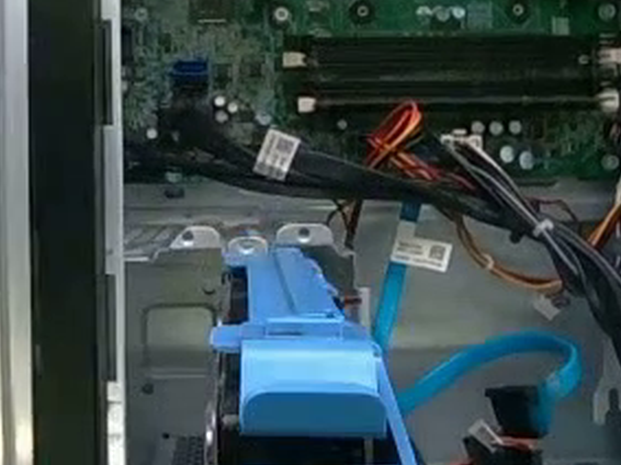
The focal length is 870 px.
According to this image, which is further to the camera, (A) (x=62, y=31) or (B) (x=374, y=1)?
(B) (x=374, y=1)

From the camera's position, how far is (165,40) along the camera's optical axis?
399mm

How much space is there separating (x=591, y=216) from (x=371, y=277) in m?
0.119

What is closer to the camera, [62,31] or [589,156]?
[62,31]

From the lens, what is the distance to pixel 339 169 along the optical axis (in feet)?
1.116

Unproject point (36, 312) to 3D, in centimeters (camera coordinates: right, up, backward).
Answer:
(-7.9, -2.3, -24.9)

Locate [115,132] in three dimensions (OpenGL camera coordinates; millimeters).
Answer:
(-58, 30, -255)

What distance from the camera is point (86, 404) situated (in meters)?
0.254

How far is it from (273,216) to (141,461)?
13.5 cm

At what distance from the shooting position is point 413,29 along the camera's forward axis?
41.3 centimetres

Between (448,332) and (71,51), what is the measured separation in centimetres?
26.1

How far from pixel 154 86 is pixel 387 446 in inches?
12.17

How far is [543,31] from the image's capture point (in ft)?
1.375

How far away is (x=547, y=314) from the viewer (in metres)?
0.445

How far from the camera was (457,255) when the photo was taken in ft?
1.444

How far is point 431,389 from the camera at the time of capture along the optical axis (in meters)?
0.335

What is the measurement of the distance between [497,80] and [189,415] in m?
0.217

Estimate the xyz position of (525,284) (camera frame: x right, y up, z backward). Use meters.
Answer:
(0.100, -0.023, -0.423)

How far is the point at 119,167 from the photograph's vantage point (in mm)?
255

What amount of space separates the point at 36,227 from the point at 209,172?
0.115 metres
